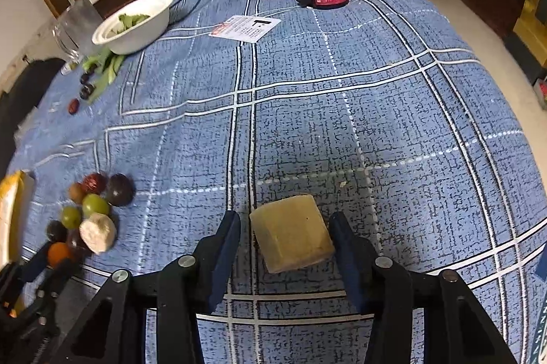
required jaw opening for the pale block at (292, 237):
3.4 centimetres
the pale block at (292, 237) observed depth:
9.9 centimetres
